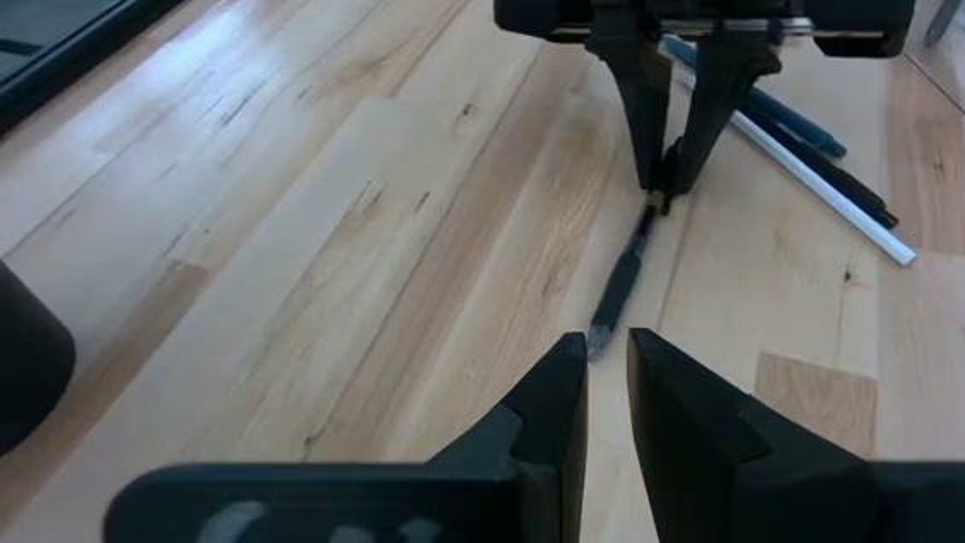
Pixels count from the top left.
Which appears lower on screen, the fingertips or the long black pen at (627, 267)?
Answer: the fingertips
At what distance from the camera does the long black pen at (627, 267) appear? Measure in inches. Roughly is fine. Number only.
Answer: 10
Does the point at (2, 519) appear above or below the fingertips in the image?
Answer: below
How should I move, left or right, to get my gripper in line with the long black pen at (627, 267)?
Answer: right
